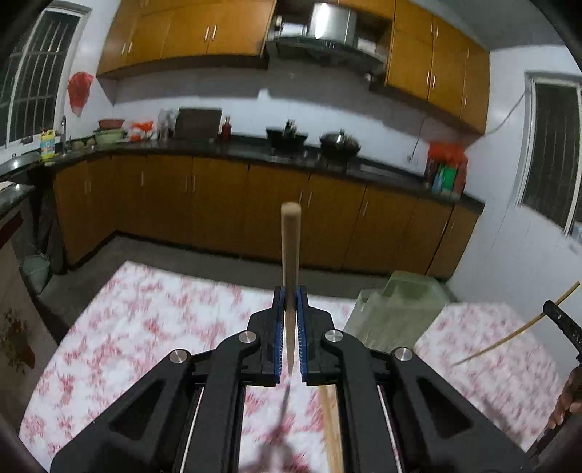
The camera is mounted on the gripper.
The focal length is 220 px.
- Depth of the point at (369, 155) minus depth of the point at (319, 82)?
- 27 centimetres farther.
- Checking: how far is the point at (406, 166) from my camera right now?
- 187 centimetres.
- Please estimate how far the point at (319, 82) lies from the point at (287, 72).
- Looks like 29 centimetres.
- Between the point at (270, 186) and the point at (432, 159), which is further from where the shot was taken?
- It's the point at (432, 159).
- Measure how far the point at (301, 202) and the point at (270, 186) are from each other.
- I'd say 22 centimetres.
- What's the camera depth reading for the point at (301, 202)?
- About 144 centimetres.
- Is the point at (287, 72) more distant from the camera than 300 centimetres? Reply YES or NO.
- NO
